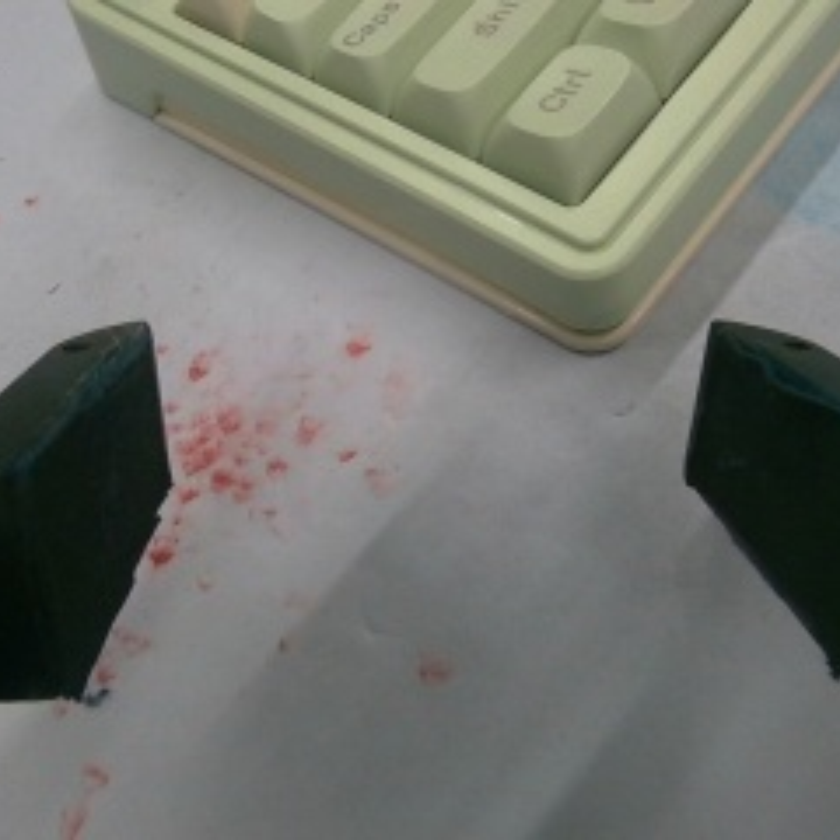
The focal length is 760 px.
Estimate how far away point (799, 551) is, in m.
0.08
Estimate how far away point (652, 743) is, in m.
0.10
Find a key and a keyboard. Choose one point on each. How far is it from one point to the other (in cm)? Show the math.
Key: at (586, 106), depth ≈ 10.8 cm
Keyboard: at (533, 138), depth ≈ 10.9 cm
Offset in the image plane ≈ 0.8 cm
Depth offset = 10.9 - 10.8 = 0.1 cm
Total distance = √(offset in the image plane² + depth offset²) = √(0.8² + 0.1²) = 0.8 cm
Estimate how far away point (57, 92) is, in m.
0.20
